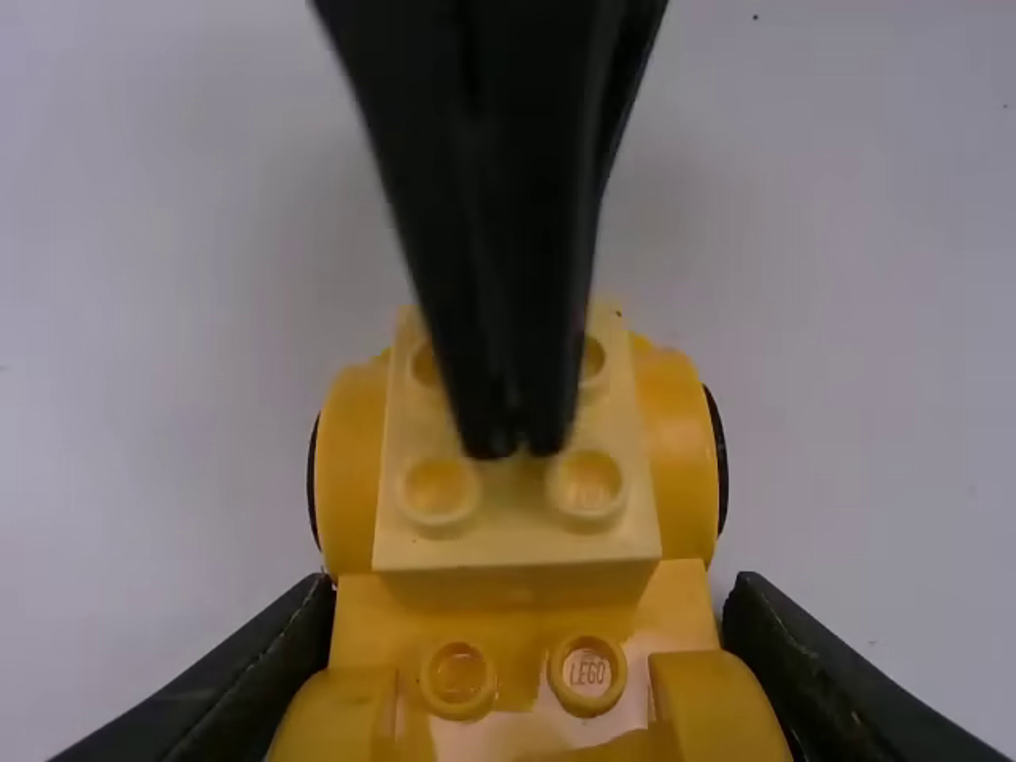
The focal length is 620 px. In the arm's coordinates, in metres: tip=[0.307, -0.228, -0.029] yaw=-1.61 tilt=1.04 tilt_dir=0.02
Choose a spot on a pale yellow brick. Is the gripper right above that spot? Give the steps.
Pale yellow brick: pixel (516, 523)
Where the gripper would land: (524, 612)
Error right in the picture: about 0.002 m
Error up in the picture: about 0.003 m
Picture right, in the arm's axes = (cos(yaw), sin(yaw)) = (cos(-1.61), sin(-1.61)) = (-0.039, -0.999)
Picture up, in the arm's axes = (-sin(yaw), cos(yaw)) = (0.999, -0.039)
Move = error right * picture right + error up * picture up = 0.002 * (-0.039, -0.999) + 0.003 * (0.999, -0.039) = (0.003, -0.002) m
Target = tip + move = (0.307, -0.228) + (0.003, -0.002) = (0.310, -0.230) m
Length of the move = sqrt(0.003^2 + (-0.002)^2) = 0.004 m
Lined up (within 0.02 m)? 0.004 < 0.02, so yes
